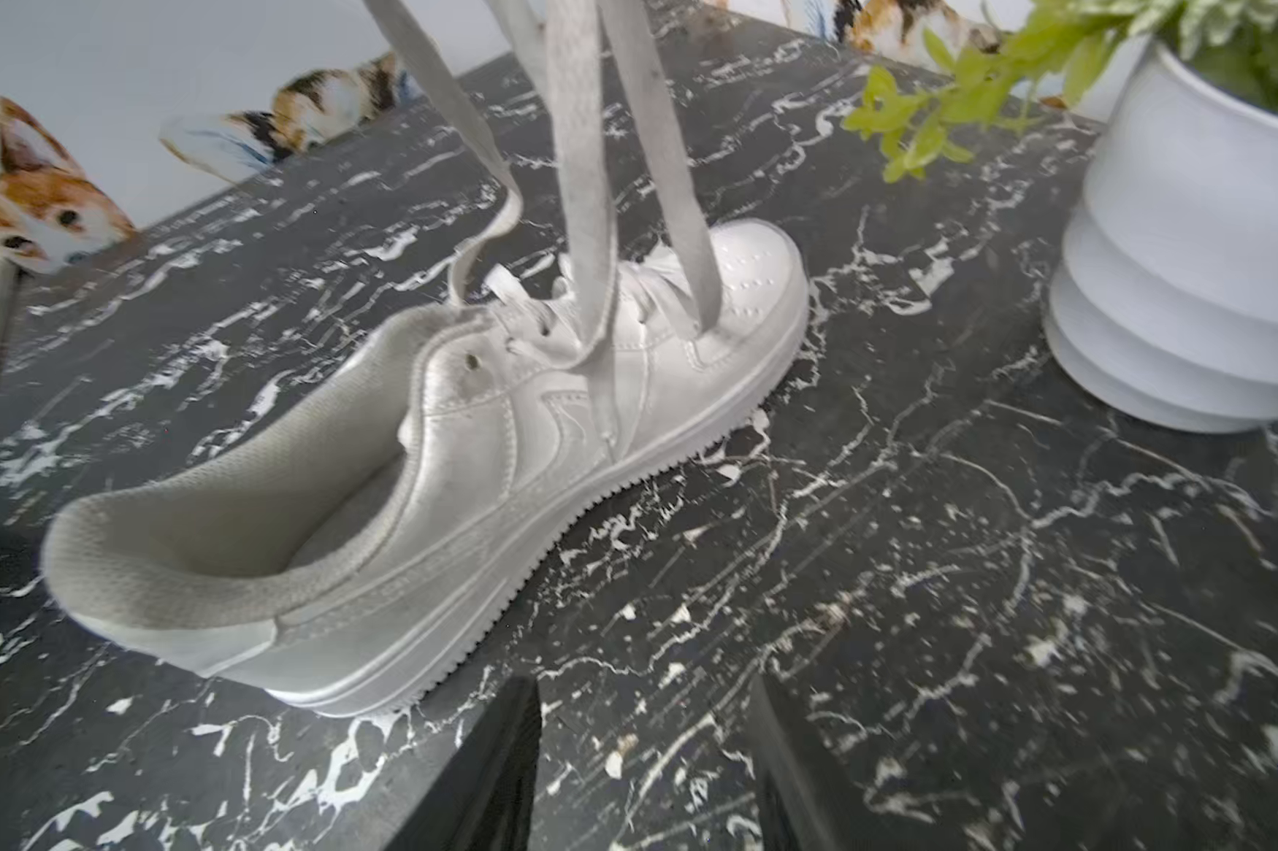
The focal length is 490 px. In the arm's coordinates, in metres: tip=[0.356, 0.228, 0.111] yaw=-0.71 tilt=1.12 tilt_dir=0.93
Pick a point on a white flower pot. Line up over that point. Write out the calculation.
White flower pot: pixel (1206, 295)
Going straight down, the gripper lands at: (681, 752)
Error right in the picture ≈ 0.178 m
Error up in the picture ≈ 0.109 m
Picture right, in the arm's axes = (cos(yaw), sin(yaw)) = (cos(-0.71), sin(-0.71)) = (0.758, -0.652)
Picture up, in the arm's axes = (-sin(yaw), cos(yaw)) = (0.652, 0.758)
Move = error right × picture right + error up × picture up = 0.178 × (0.758, -0.652) + 0.109 × (0.652, 0.758) = (0.206, -0.033) m
Target = tip + move = (0.356, 0.228) + (0.206, -0.033) = (0.562, 0.195) m
Distance to move = √(0.206² + (-0.033)²) = 0.209 m
Lined up before the move (within 0.02 m)? 0.209 ≥ 0.02, so no
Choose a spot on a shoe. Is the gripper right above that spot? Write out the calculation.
Shoe: pixel (324, 563)
Going straight down, the gripper lands at: (681, 752)
Error right in the picture ≈ -0.092 m
Error up in the picture ≈ 0.034 m
Picture right, in the arm's axes = (cos(yaw), sin(yaw)) = (cos(-0.71), sin(-0.71)) = (0.758, -0.652)
Picture up, in the arm's axes = (-sin(yaw), cos(yaw)) = (0.652, 0.758)
Move = error right × picture right + error up × picture up = -0.092 × (0.758, -0.652) + 0.034 × (0.652, 0.758) = (-0.048, 0.086) m
Target = tip + move = (0.356, 0.228) + (-0.048, 0.086) = (0.308, 0.314) m
Distance to move = √((-0.048)² + 0.086²) = 0.098 m
Lined up (within 0.02 m)? 0.098 ≥ 0.02, so no
